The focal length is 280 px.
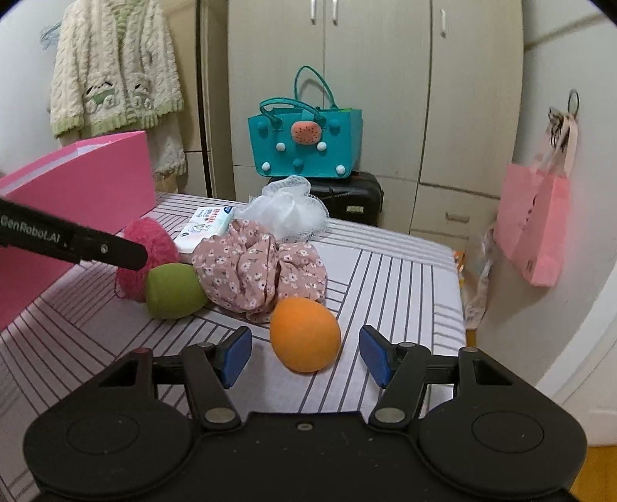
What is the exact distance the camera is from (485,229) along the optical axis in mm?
959

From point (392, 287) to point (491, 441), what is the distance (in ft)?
0.649

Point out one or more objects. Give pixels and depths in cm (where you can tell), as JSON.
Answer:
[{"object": "floral cloth", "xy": [254, 266], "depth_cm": 18.0}, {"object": "orange ball", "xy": [304, 334], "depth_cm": 13.7}, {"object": "plush", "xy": [150, 247]}]

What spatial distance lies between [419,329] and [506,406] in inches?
5.91

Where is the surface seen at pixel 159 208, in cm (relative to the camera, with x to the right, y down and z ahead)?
(-20.1, -8.2, 35.8)

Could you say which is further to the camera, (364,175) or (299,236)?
(364,175)

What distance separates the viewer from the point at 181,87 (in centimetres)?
99.3

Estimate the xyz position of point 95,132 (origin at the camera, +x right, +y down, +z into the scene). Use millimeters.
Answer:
(-726, -470, 724)

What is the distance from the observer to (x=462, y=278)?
3.180 feet

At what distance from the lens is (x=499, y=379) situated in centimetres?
6.4

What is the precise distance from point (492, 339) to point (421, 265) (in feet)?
2.739

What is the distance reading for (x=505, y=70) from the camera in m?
0.609

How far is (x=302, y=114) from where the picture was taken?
72.0 cm

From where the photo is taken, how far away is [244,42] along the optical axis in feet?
2.516

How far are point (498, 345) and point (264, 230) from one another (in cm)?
92.8

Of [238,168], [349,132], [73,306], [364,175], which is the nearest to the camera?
[73,306]

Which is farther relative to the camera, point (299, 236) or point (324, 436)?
point (299, 236)

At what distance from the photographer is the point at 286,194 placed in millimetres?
254
